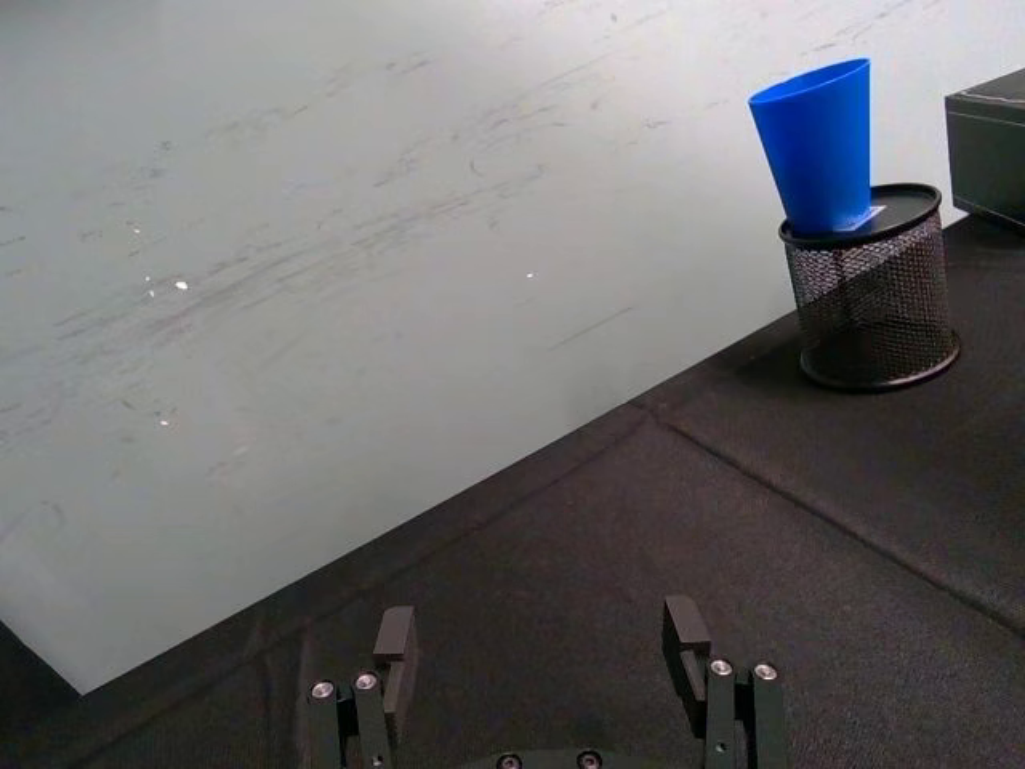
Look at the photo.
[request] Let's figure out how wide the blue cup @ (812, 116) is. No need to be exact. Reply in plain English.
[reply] The blue cup @ (812, 116): about 5 cm.
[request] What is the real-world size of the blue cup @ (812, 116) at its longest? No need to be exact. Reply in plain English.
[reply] Roughly 9 cm.
